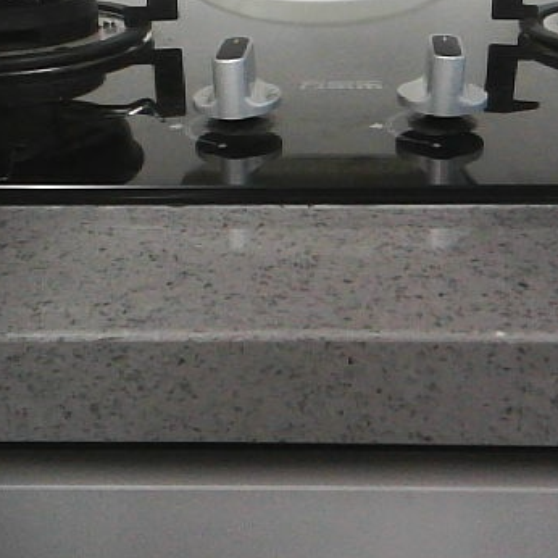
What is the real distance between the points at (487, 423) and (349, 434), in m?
0.04
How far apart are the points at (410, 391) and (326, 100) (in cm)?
61.7
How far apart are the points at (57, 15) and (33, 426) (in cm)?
31.7
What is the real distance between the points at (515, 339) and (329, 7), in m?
0.19
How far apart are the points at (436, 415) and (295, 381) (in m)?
0.04
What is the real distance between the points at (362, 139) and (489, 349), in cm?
62.3
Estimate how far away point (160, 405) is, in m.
0.24
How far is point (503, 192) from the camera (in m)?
0.31
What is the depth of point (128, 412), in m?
0.24
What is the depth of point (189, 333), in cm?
23.3
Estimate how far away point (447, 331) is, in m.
0.23
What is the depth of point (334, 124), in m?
0.84
